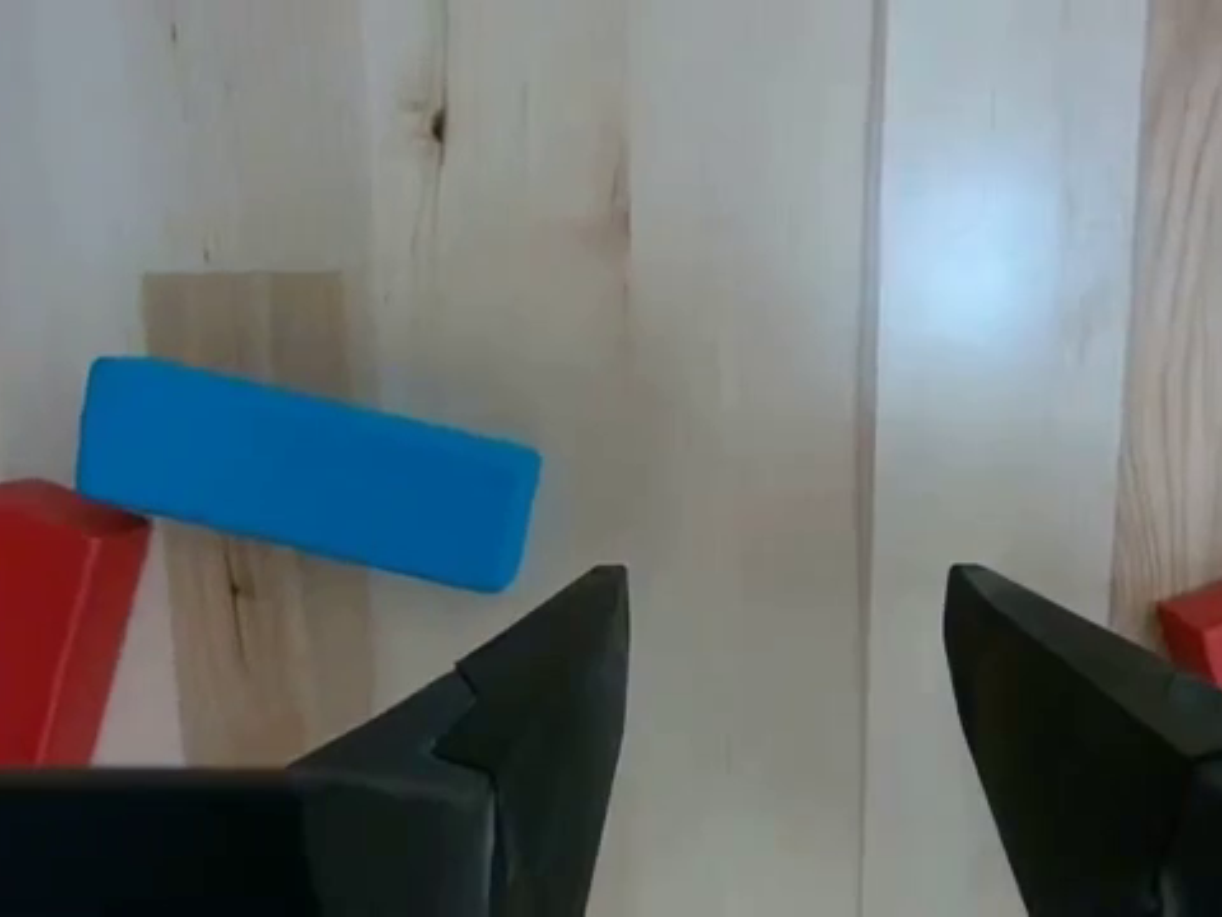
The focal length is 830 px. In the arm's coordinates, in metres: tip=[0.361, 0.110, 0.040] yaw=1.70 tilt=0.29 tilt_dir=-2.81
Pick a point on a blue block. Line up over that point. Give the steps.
Blue block: at (372, 487)
Spot straight below the gripper: (776, 548)
Gap right in the picture ≈ -0.067 m
Gap up in the picture ≈ 0.012 m
Picture right, in the arm's axes = (cos(yaw), sin(yaw)) = (cos(1.70), sin(1.70)) = (-0.129, 0.992)
Picture up, in the arm's axes = (-sin(yaw), cos(yaw)) = (-0.992, -0.129)
Move = gap right × picture right + gap up × picture up = -0.067 × (-0.129, 0.992) + 0.012 × (-0.992, -0.129) = (-0.003, -0.068) m
New position = tip + move = (0.361, 0.110) + (-0.003, -0.068) = (0.358, 0.042) m
Length of the move = √((-0.003)² + (-0.068)²) = 0.068 m
Lined up before the move (within 0.02 m)? 0.068 ≥ 0.02, so no
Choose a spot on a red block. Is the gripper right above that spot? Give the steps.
Red block: at (49, 548)
Spot straight below the gripper: (776, 548)
Gap right in the picture ≈ -0.125 m
Gap up in the picture ≈ 0.000 m
Picture right, in the arm's axes = (cos(yaw), sin(yaw)) = (cos(1.70), sin(1.70)) = (-0.129, 0.992)
Picture up, in the arm's axes = (-sin(yaw), cos(yaw)) = (-0.992, -0.129)
Move = gap right × picture right + gap up × picture up = -0.125 × (-0.129, 0.992) + 0.000 × (-0.992, -0.129) = (0.016, -0.124) m
New position = tip + move = (0.361, 0.110) + (0.016, -0.124) = (0.377, -0.014) m
Length of the move = √(0.016² + (-0.124)²) = 0.125 m
Lined up (within 0.02 m)? 0.125 ≥ 0.02, so no
